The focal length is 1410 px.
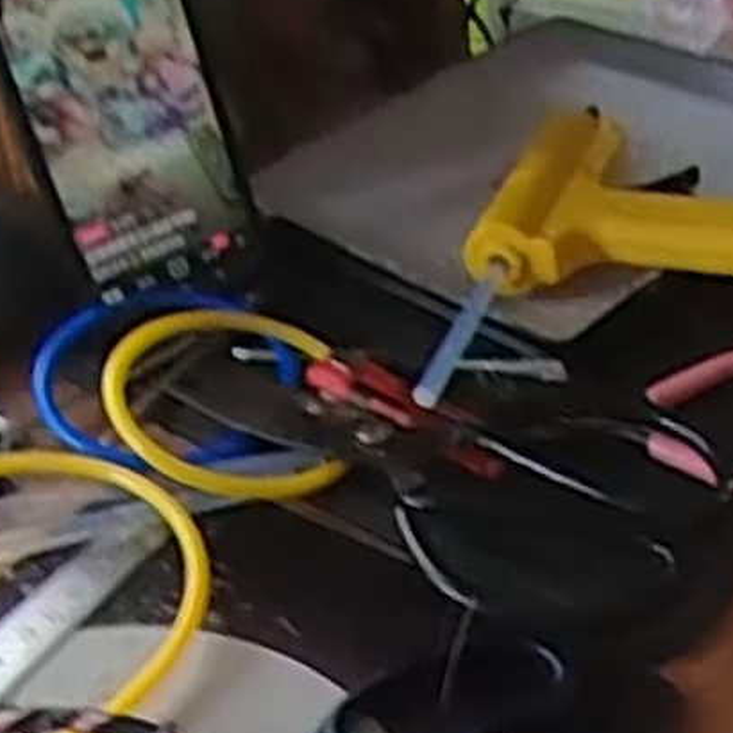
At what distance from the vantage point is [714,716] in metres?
0.386

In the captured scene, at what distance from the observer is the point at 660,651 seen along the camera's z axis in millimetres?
402

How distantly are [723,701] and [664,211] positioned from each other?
0.670ft

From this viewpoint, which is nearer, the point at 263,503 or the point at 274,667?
the point at 274,667

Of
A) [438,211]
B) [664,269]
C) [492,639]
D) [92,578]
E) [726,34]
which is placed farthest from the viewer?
[726,34]

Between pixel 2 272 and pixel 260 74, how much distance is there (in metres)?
0.174

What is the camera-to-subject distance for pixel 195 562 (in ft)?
1.423

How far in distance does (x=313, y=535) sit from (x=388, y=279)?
0.127m

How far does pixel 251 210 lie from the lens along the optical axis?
22.09 inches

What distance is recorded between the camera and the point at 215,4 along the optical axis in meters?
0.625

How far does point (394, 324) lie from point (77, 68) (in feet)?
0.475

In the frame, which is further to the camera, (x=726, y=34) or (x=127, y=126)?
(x=726, y=34)

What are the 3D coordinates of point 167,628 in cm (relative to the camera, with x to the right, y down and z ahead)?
(-5.9, 7.8, 42.2)

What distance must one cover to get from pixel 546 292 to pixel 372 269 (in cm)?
6.7

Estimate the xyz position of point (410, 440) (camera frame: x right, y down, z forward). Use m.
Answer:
(0.014, 0.024, 0.462)

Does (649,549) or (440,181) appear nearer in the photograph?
(649,549)

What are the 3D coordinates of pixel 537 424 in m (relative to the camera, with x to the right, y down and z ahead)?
(0.058, 0.020, 0.480)

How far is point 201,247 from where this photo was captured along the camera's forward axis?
55.1 cm

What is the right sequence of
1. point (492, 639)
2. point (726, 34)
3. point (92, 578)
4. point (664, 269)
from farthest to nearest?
point (726, 34) → point (664, 269) → point (92, 578) → point (492, 639)

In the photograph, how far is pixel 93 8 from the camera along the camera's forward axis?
1.675 ft

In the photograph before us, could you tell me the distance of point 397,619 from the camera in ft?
1.351

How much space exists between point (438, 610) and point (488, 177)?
27.2cm

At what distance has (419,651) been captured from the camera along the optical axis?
398mm
